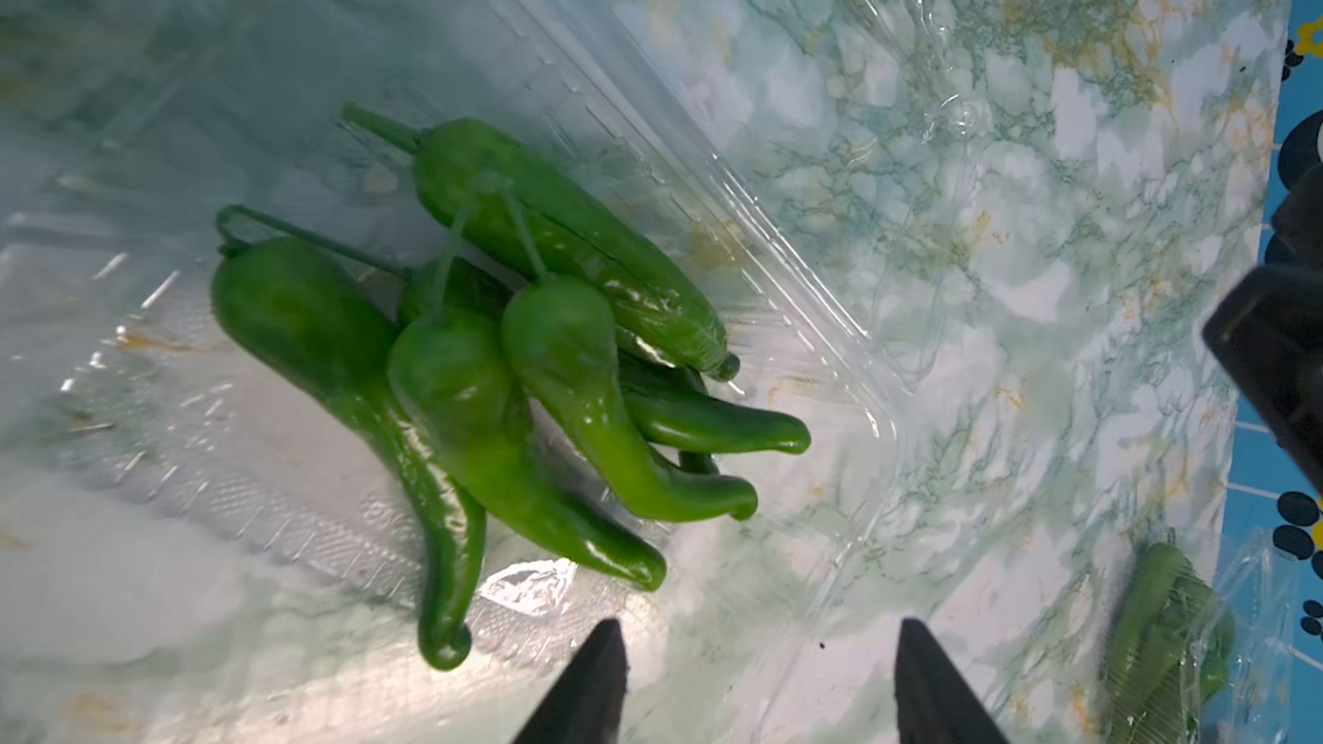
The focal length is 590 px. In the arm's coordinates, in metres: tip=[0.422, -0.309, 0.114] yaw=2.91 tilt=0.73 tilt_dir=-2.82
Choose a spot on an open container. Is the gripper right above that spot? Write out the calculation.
Open container: at (752, 235)
Where the gripper would land: (582, 507)
Error right in the picture ~ 0.070 m
Error up in the picture ~ 0.066 m
Picture right, in the arm's axes = (cos(yaw), sin(yaw)) = (cos(2.91), sin(2.91)) = (-0.973, 0.230)
Picture up, in the arm's axes = (-sin(yaw), cos(yaw)) = (-0.230, -0.973)
Move = error right * picture right + error up * picture up = 0.070 * (-0.973, 0.230) + 0.066 * (-0.230, -0.973) = (-0.083, -0.048) m
Goal = tip + move = (0.422, -0.309) + (-0.083, -0.048) = (0.339, -0.357) m
Length of the move = sqrt((-0.083)**2 + (-0.048)**2) = 0.096 m
Lined up (within 0.02 m)? 0.096 >= 0.02, so no
